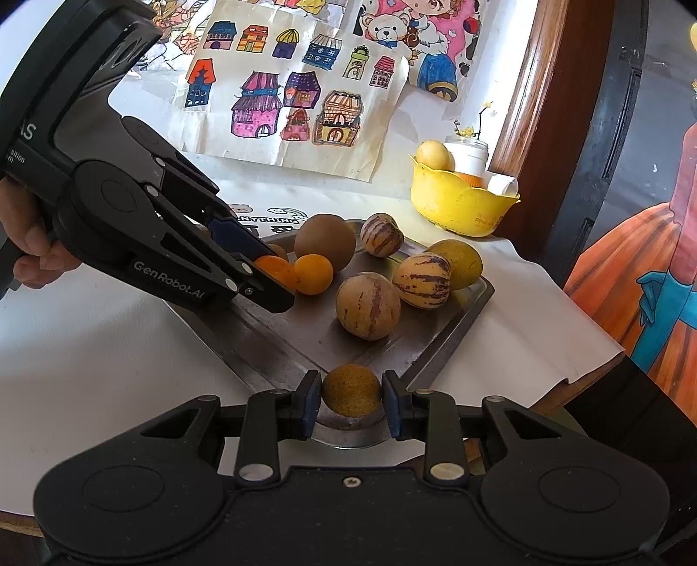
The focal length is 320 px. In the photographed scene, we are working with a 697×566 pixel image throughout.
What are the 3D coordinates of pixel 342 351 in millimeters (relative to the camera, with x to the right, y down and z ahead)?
(-7, 35, 220)

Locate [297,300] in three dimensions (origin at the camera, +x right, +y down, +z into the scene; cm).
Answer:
(-4.3, 0.0, 25.6)

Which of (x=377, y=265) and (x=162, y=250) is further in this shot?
(x=377, y=265)

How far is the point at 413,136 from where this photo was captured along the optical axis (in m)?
0.56

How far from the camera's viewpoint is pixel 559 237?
2.205 ft

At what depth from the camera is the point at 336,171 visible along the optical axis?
54.7cm

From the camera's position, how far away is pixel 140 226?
0.323 feet

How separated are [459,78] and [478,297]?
1.608 feet

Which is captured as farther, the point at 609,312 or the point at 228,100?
the point at 609,312

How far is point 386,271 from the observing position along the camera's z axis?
0.34m

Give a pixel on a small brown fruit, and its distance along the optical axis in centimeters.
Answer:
(352, 388), 13.4 centimeters

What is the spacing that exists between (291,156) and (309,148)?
0.03 meters

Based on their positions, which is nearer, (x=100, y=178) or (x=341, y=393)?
(x=100, y=178)

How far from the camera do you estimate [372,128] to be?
1.712 ft

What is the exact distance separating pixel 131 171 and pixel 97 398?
119mm

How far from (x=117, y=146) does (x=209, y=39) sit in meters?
0.38

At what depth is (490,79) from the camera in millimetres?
531

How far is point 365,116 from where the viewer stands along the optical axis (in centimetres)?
50.2
